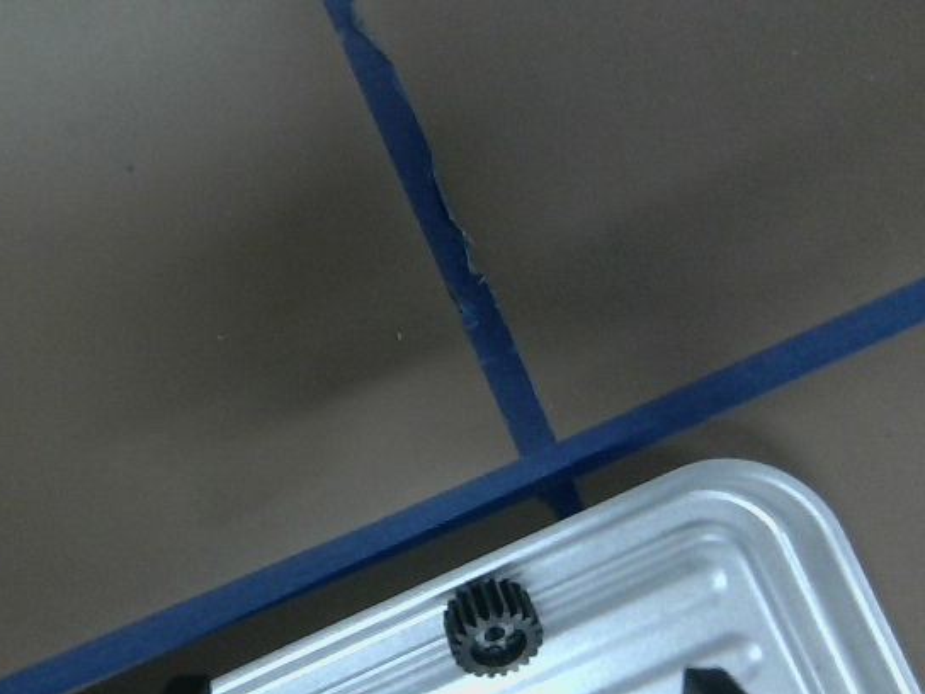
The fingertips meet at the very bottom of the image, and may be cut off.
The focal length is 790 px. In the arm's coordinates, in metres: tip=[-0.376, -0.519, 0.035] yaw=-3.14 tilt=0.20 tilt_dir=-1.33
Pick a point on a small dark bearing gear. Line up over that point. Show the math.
Small dark bearing gear: pixel (492, 621)
Going straight down, the gripper lands at: (439, 650)
Error right in the picture ≈ 0.012 m
Error up in the picture ≈ 0.009 m
Picture right, in the arm's axes = (cos(yaw), sin(yaw)) = (cos(-3.14), sin(-3.14)) = (-1.000, -0.002)
Picture up, in the arm's axes = (-sin(yaw), cos(yaw)) = (0.002, -1.000)
Move = error right × picture right + error up × picture up = 0.012 × (-1.000, -0.002) + 0.009 × (0.002, -1.000) = (-0.012, -0.009) m
New position = tip + move = (-0.376, -0.519) + (-0.012, -0.009) = (-0.388, -0.528) m
Length of the move = √((-0.012)² + (-0.009)²) = 0.015 m
Lined up before the move (within 0.02 m)? 0.015 < 0.02, so yes
